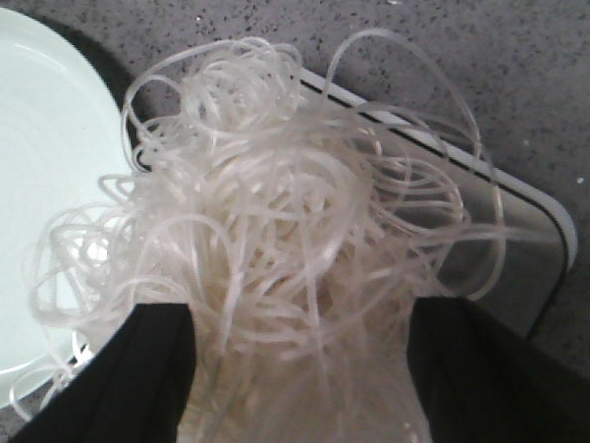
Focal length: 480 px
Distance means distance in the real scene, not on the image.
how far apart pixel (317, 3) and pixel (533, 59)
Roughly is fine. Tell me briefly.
The distance is about 4 inches.
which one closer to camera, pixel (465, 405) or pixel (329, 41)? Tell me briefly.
Pretty sure it's pixel (465, 405).
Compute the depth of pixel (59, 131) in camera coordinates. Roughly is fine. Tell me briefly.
I'd say 9 inches.
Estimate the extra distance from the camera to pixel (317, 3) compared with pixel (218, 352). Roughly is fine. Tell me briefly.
By about 4 inches.
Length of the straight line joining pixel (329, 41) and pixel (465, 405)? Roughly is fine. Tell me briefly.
Best guess: 7 inches.
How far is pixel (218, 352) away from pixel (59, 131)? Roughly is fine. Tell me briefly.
It comes to 6 inches.
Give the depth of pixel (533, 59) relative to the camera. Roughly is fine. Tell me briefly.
About 9 inches from the camera.
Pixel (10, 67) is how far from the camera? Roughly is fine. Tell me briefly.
9 inches.
